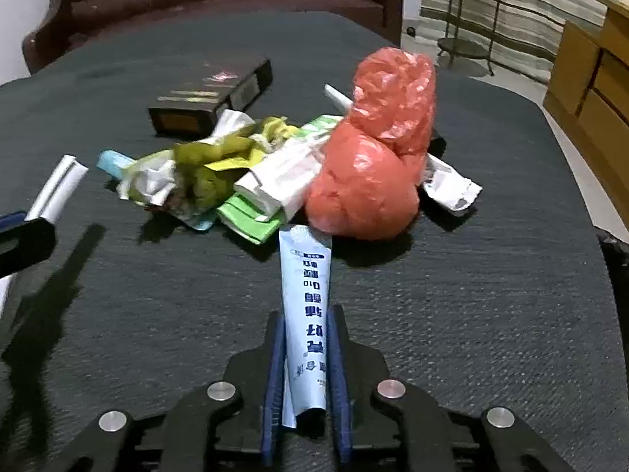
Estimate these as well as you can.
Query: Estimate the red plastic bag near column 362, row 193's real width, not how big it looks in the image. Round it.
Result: Something like 4 cm.
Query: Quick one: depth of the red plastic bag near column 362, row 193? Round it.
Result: That's 14 cm.
